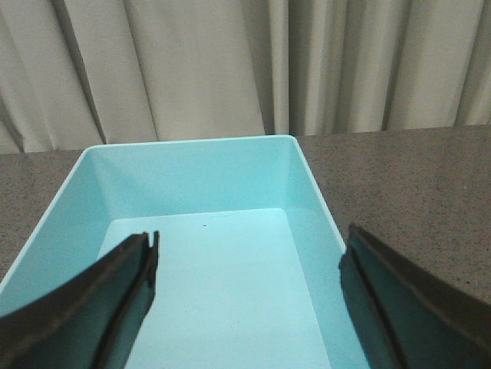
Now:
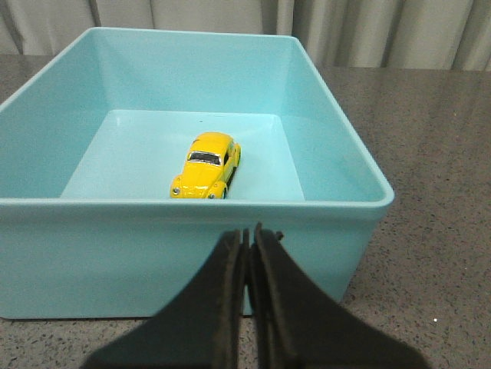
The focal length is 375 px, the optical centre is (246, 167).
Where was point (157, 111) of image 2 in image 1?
[160, 216]
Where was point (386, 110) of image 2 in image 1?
[393, 188]
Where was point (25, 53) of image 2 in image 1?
[26, 151]
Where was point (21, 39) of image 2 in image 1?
[21, 137]
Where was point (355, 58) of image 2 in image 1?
[355, 122]
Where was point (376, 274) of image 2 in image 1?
out of view
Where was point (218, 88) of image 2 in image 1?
[219, 188]
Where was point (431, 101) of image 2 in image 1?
[438, 170]
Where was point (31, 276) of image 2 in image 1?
out of view
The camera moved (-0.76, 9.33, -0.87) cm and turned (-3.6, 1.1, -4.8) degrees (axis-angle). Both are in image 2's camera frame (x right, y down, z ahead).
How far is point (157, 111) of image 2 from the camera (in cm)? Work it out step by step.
In image 1: (160, 216)
Lens distortion: small
Corrected for the turn = (160, 216) rotated by (3.6, -1.1, 4.8) degrees = (150, 185)
Disparity in y = 185 - 111 = 74 px
Pixels from centre = 185 - 167 = 18 px
Depth = (focal length * move down - pixels from centre * move ahead) / disparity = (375 * 9.33 - 18 * (-0.87)) / 74 = (3498.75 - (-15.66)) / 74 = 3514.41 / 74 = 47.5 cm
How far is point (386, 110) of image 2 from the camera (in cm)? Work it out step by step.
In image 1: (393, 188)
Lens distortion: small
Corrected for the turn = (393, 188) rotated by (3.6, -1.1, 4.8) degrees = (383, 176)
Disparity in y = 176 - 110 = 66 px
Pixels from centre = 176 - 167 = 9 px
Depth = (focal length * move down - pixels from centre * move ahead) / disparity = (375 * 9.33 - 9 * (-0.87)) / 66 = (3498.75 - (-7.83)) / 66 = 3506.58 / 66 = 53.1 cm
